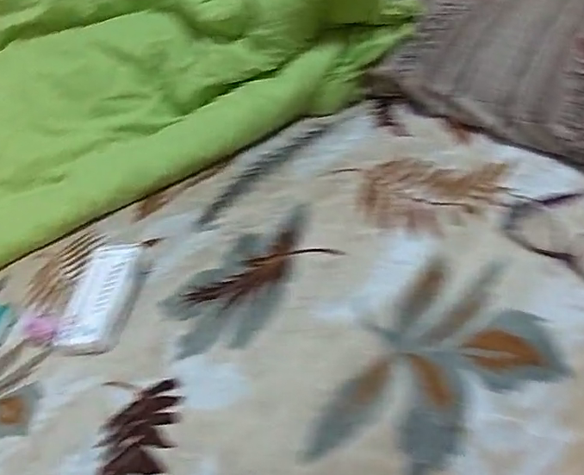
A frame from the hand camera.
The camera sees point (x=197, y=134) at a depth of 640 millimeters.
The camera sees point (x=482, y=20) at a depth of 567 millimeters.
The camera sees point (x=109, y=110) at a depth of 704 millimeters.
